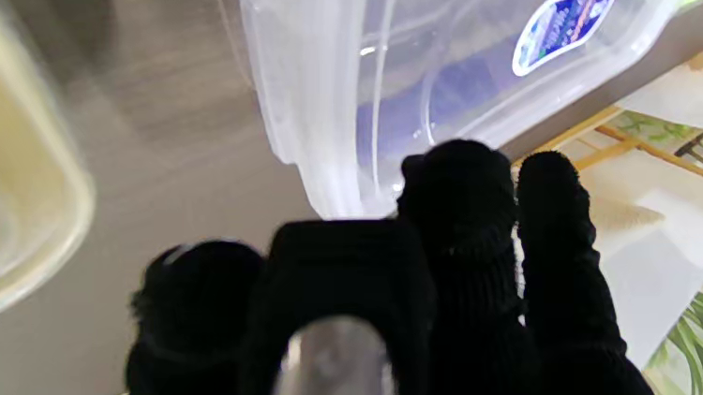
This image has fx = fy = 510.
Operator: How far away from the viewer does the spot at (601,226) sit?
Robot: 46.0 centimeters.
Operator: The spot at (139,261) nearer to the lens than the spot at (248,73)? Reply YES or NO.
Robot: NO.
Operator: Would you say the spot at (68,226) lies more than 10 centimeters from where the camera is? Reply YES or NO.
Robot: YES.
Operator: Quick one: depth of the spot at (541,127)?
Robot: 47.2 centimeters.
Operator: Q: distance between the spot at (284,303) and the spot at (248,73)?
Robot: 17.3 centimeters.
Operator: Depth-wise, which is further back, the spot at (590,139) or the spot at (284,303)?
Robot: The spot at (590,139).
